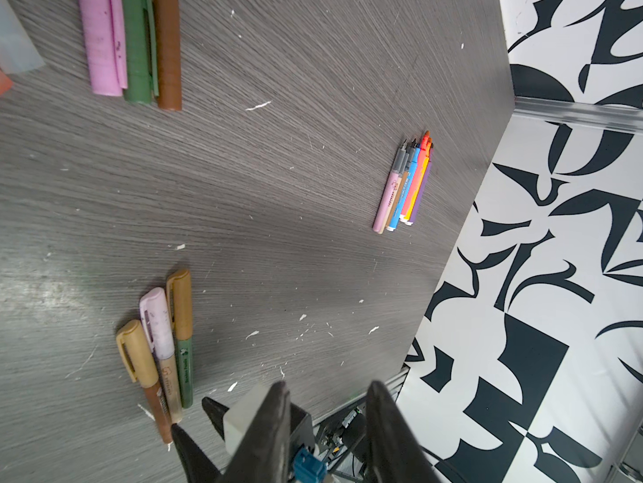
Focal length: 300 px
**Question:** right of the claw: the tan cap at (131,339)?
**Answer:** no

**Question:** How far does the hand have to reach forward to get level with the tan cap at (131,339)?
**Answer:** roughly 0.093 meters

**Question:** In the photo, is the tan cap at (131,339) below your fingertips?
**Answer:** no

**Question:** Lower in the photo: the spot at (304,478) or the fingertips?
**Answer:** the spot at (304,478)

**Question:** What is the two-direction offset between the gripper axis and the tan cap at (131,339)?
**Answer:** left 0.136 meters and down 0.070 meters

